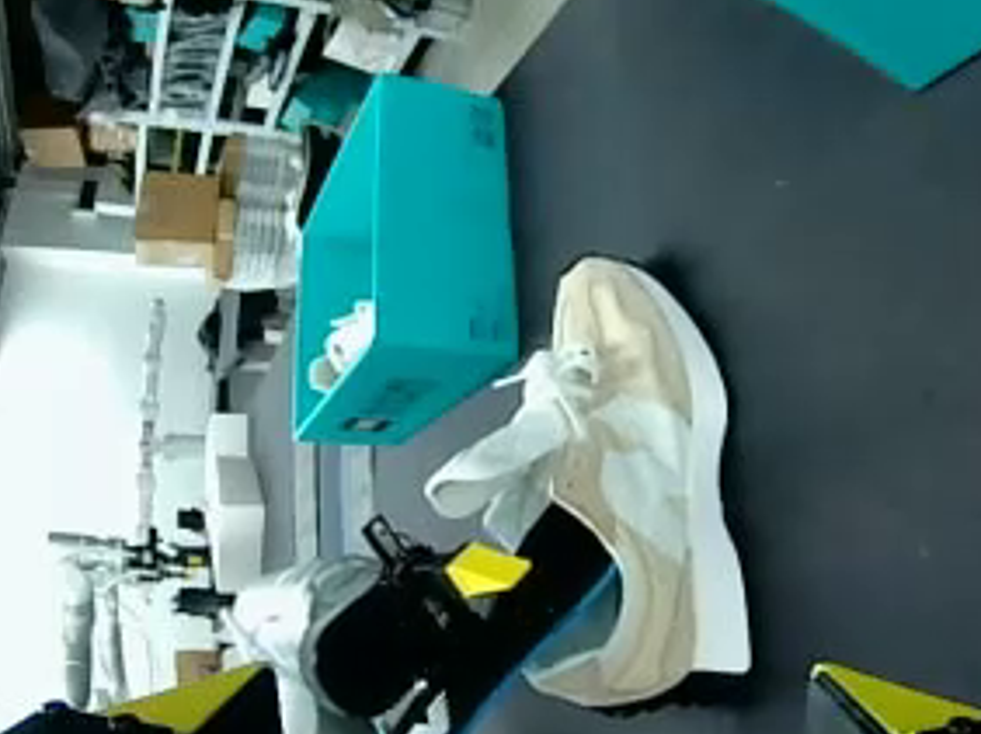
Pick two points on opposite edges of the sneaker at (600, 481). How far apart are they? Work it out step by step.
True size: about 16.5 cm
Endpoints: (429, 498), (716, 470)
Size in pixels = sqrt((716 - 429)^2 + (498 - 470)^2) = 288 px
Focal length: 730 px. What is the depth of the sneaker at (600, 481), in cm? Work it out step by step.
Distance from the camera = focal length * true size / size in pixels = 730 * 16.5 / 288 = 41.8 cm
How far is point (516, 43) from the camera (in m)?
2.628
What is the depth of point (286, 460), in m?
1.759
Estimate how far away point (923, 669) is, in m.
0.294
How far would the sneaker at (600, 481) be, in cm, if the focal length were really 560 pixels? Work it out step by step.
Distance from the camera = focal length * true size / size in pixels = 560 * 16.5 / 288 = 32.1 cm
